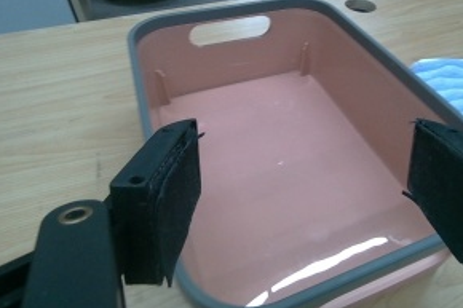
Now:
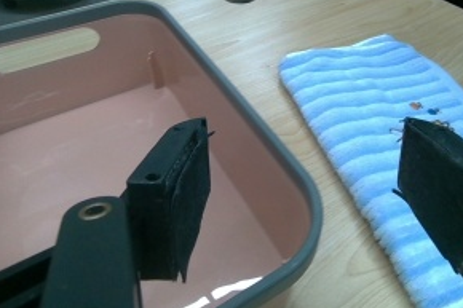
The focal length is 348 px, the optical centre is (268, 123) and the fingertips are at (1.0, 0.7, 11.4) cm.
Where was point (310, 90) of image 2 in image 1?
[444, 92]
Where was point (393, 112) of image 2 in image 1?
out of view
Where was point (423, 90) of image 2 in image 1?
out of view
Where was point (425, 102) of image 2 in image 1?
out of view
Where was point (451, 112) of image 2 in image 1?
out of view
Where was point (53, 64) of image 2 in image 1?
[232, 43]
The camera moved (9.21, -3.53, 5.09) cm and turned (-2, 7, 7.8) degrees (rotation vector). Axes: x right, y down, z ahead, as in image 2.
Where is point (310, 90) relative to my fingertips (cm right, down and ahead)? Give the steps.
In image 1: (444, 92)
Lens distortion: small
With the camera's turn undone = (444, 92) rotated by (2, -7, -7.8) degrees = (388, 62)
Parallax in x = 388 - 310 = 78 px
Pixels from centre = 388 - 268 = 120 px
Depth = (focal length * move right - pixels from centre * move ahead) / parallax = (348 * 9.21 - 120 * 5.09) / 78 = (3205.08 - 610.8) / 78 = 2594.28 / 78 = 33.3 cm
Right of the camera = (x - centre x) * depth / focal length = (310 - 268) * 33.3 / 348 = 4.0 cm
Down from the camera = (y - centre y) * depth / focal length = (90 - 123) * 33.3 / 348 = -3.2 cm
From the fingertips = (right, down, depth) - fingertips = (4.0, -3.2, 33.3) - (1.0, 0.7, 11.4) = (3.0, -3.9, 21.9) cm
Would closing now pinch that exact spot? no
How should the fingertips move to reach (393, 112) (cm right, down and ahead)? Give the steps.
In image 1: out of view, so can't triangulate
Estimated depth ~ 31.3 cm
Right of the camera = (x - centre x) * depth / focal length = (393 - 268) * 31.3 / 348 = 11.2 cm
Down from the camera = (y - centre y) * depth / focal length = (112 - 123) * 31.3 / 348 = -1.0 cm
From the fingertips = (right, down, depth) - fingertips = (11.2, -1.0, 31.3) - (1.0, 0.7, 11.4) = (10.2, -1.7, 19.9) cm
Would closing now pinch that exact spot? no
